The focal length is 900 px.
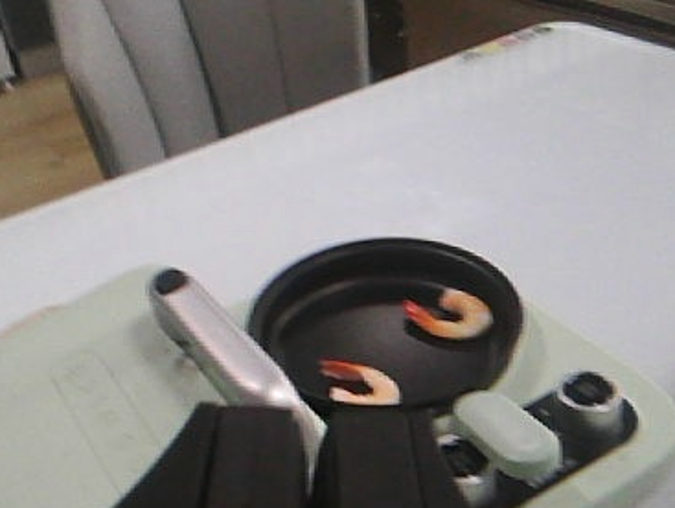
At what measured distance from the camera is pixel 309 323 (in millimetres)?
582

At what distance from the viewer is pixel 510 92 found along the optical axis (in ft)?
3.243

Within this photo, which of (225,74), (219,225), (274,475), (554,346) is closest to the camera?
(274,475)

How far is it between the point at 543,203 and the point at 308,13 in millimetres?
728

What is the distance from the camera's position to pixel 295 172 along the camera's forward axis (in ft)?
2.901

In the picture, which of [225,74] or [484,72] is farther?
[225,74]

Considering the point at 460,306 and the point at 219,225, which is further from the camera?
the point at 219,225

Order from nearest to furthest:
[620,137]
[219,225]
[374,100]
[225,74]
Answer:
1. [219,225]
2. [620,137]
3. [374,100]
4. [225,74]

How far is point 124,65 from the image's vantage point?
1294 millimetres

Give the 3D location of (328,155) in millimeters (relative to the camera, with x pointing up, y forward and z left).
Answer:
(99, 908, 9)

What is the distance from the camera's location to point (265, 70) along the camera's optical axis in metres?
1.441

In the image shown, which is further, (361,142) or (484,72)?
(484,72)

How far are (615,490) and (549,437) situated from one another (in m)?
0.055

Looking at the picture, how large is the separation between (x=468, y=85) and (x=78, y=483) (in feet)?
2.372

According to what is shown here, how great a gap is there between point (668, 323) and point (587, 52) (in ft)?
1.681

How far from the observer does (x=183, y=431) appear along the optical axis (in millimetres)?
106

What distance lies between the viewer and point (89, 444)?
43.1cm

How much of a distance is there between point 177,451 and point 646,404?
17.04 inches

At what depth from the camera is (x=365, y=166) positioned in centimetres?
87.8

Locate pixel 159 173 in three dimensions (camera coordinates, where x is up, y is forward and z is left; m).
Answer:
(0.081, 0.907, 0.180)

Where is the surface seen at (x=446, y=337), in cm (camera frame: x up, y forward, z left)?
(-5.1, 55.5, -6.7)

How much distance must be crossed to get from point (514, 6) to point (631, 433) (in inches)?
55.79

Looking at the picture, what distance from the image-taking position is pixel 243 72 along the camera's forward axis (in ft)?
4.707
